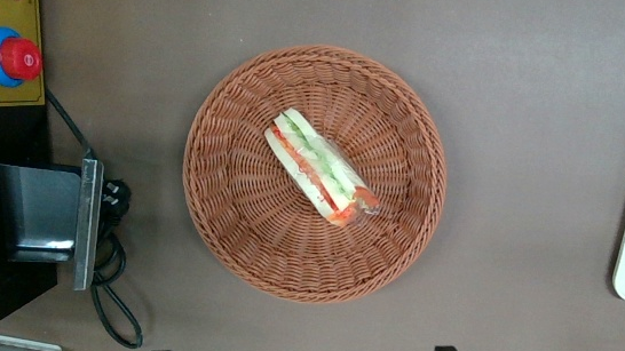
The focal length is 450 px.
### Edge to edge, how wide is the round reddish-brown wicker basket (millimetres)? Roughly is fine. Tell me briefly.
291 mm, roughly.

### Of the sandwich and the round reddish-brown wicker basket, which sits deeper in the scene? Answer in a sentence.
The round reddish-brown wicker basket sits farther back.

